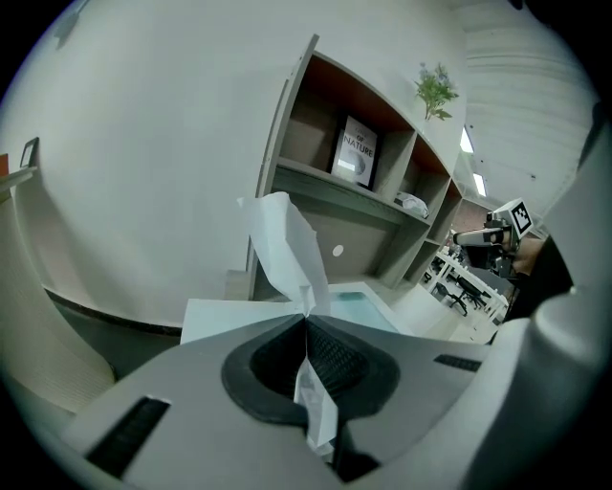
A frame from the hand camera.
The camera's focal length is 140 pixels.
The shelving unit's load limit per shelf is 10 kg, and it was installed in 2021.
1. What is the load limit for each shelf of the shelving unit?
Each shelf has a load limit of 10 kg.
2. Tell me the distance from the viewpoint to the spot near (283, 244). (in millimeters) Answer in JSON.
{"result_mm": 117}
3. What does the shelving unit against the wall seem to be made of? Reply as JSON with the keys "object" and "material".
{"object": "shelving unit", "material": "wood or wood-like board"}
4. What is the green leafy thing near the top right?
A plant
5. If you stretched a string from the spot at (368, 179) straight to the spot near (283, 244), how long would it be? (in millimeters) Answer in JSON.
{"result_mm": 394}
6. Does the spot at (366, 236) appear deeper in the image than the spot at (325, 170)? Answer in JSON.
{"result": true}
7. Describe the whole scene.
A gripper with dark pads holds a thin, crumpled white sheet in an indoor room with pale walls. Behind it is a grey shelving unit with a few items on it, including one with the word NATURE on its front. On the right, the room stretches back under a white ceiling with bright lights, with some equipment and white furniture in view.
